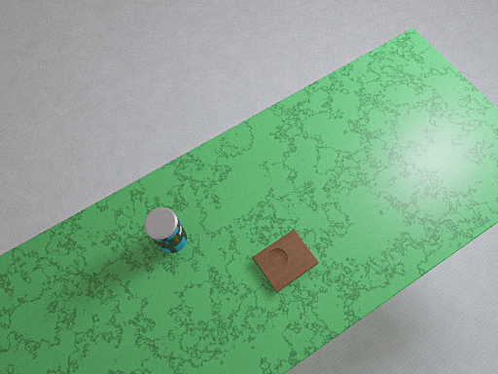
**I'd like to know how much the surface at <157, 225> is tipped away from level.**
0 deg

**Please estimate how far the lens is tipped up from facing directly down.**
23 deg

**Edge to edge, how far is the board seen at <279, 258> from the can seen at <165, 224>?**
15 cm

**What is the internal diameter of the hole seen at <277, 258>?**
4 cm

